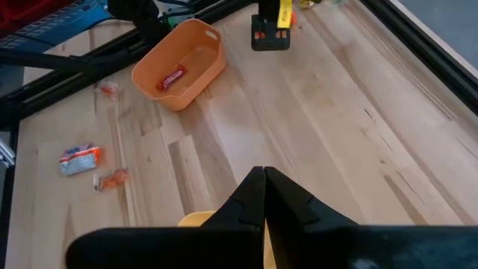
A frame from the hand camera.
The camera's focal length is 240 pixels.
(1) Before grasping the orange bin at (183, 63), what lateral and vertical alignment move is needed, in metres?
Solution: Left by 0.126 m / up by 0.020 m
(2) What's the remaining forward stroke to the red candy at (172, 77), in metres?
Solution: 0.360 m
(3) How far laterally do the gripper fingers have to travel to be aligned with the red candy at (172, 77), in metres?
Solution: Left by 0.143 m
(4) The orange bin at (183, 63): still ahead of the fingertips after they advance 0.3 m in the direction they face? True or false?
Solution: True
